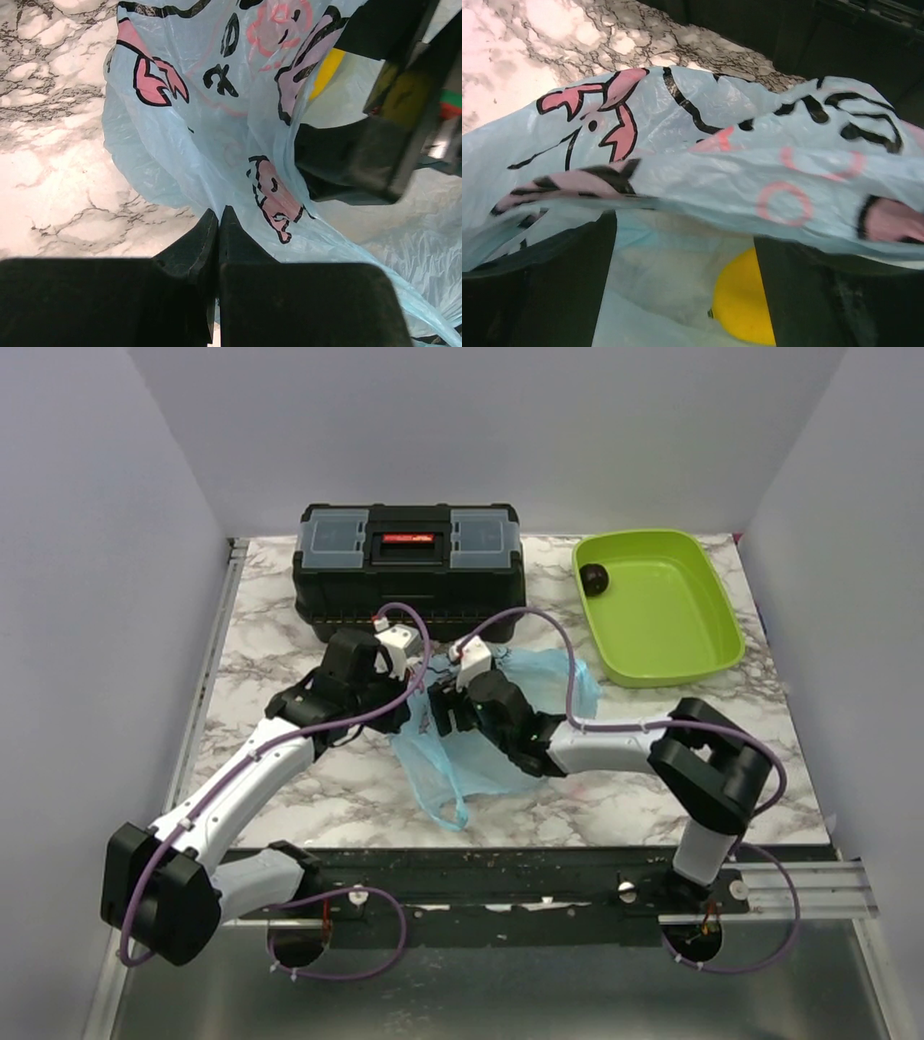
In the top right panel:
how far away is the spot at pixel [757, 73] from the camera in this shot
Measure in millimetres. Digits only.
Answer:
267
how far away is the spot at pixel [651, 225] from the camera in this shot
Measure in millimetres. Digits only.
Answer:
227
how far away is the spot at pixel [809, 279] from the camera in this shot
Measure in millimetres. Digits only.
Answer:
76
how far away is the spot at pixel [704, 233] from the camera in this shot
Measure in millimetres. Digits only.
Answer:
224
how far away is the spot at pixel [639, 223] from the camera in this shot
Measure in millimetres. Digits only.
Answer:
228
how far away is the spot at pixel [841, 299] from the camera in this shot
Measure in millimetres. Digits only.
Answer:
60
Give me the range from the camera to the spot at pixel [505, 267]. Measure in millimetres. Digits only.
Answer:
73
